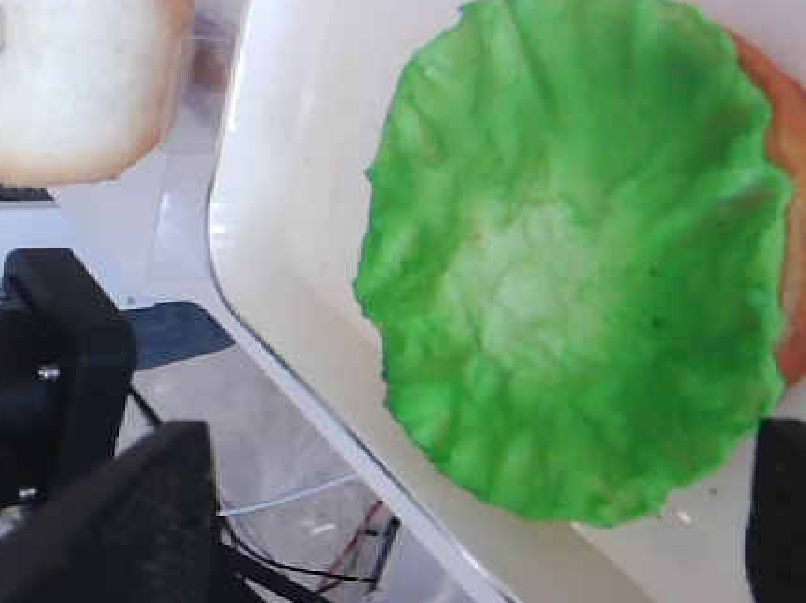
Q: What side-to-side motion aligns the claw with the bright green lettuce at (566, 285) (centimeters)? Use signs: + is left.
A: -1.8
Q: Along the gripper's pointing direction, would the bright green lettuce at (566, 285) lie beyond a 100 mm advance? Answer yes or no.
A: no
